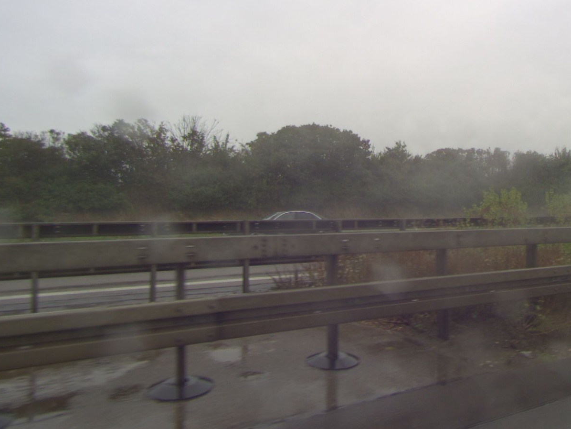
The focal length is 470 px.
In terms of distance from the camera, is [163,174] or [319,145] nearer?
[163,174]

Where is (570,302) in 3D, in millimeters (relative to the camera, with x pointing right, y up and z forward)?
(3461, -1042, 5342)

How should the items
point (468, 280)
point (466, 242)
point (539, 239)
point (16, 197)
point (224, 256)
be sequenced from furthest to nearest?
point (16, 197) → point (539, 239) → point (466, 242) → point (468, 280) → point (224, 256)

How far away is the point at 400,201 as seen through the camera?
34423 millimetres

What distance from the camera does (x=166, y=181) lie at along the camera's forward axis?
28582mm

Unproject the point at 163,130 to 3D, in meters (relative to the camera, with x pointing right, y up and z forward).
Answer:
(-7.69, 5.21, 31.62)

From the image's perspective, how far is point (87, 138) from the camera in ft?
90.9

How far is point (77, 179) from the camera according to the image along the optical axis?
2705 cm

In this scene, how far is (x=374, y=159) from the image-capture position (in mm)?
34469

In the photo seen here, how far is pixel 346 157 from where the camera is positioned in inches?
1329

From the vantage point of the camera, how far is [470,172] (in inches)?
1479

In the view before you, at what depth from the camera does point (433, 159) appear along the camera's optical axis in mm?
37428

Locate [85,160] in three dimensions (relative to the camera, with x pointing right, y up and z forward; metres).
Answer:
(-10.33, 2.74, 26.41)

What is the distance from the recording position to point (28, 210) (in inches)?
974

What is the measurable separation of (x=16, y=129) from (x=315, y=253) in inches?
1043

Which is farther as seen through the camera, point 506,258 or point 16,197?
point 16,197

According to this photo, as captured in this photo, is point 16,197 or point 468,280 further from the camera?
point 16,197

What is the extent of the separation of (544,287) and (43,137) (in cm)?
2774

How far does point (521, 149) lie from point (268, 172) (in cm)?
2792

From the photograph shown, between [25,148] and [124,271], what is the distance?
2697cm

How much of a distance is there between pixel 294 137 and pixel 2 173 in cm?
1602

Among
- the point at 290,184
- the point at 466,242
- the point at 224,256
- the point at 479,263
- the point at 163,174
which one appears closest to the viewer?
the point at 224,256

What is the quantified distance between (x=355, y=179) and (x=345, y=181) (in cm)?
77
